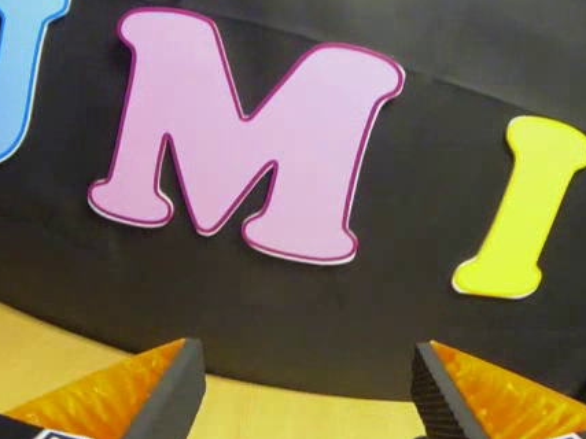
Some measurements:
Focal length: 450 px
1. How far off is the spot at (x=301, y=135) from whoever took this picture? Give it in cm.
About 51.5 centimeters.
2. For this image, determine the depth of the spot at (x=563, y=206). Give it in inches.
About 22.3 inches.
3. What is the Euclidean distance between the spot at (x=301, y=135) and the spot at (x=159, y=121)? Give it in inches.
About 6.9 inches.
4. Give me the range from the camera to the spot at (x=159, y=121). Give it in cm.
About 50.4 centimeters.
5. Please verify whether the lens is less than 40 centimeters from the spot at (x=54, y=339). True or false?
False.
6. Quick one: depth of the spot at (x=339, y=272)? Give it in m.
About 0.587 meters.
